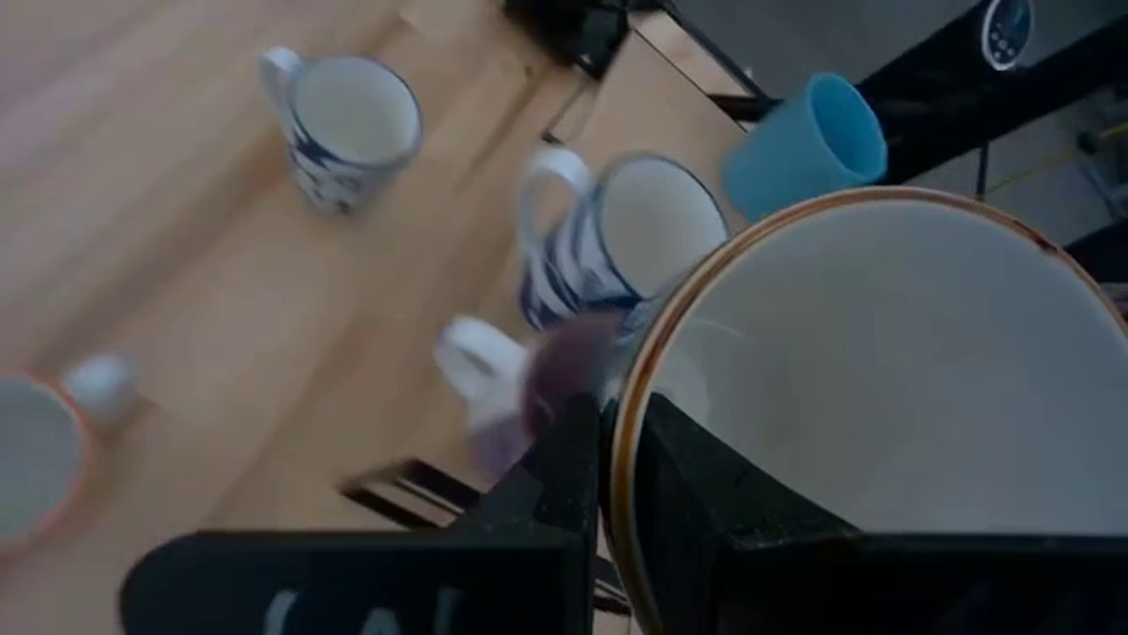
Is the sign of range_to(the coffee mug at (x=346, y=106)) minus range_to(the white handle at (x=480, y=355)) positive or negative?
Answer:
positive
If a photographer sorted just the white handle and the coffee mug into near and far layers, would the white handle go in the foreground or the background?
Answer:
the foreground
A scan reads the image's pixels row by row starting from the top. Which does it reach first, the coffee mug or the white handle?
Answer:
the coffee mug
